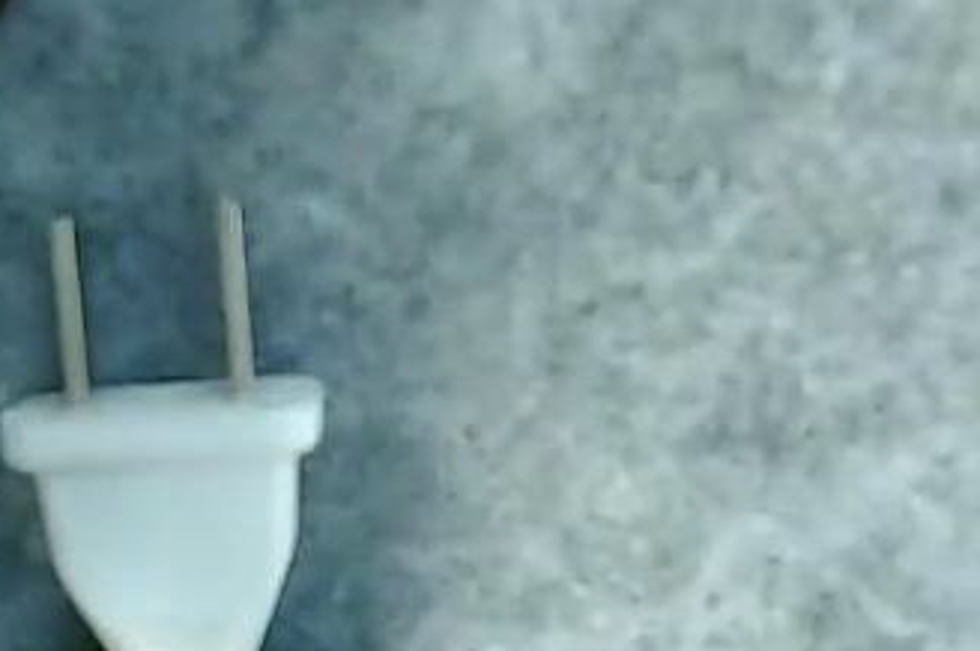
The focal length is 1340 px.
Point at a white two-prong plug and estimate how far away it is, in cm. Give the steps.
Location: (168, 482)
Endpoints: (40, 502), (293, 548)
Size in the image = sqrt((293 - 40)^2 + (548 - 502)^2) = 257 px
Actual size ≈ 2.2 cm
Distance = focal length * actual size / size in the image = 1340 * 2.2 / 257 = 11.5 cm
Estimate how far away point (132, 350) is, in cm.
11.7
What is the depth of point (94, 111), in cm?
11.0
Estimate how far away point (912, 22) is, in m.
0.109
